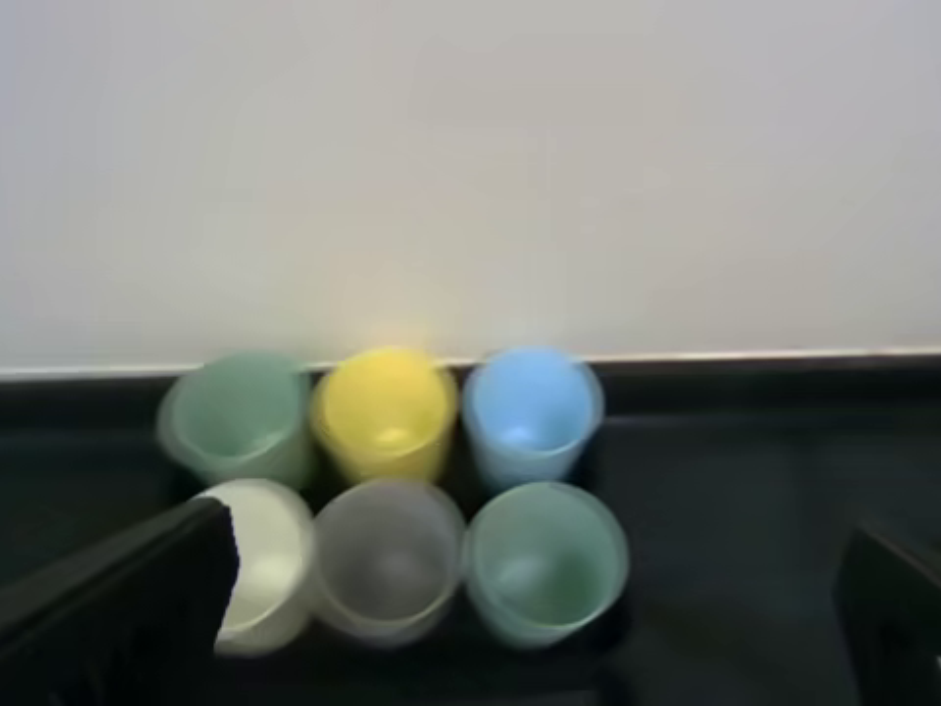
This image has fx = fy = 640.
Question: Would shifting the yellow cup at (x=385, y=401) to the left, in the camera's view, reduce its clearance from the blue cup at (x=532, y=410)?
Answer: no

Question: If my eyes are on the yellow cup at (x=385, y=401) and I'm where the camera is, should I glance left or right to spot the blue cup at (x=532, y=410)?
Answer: right

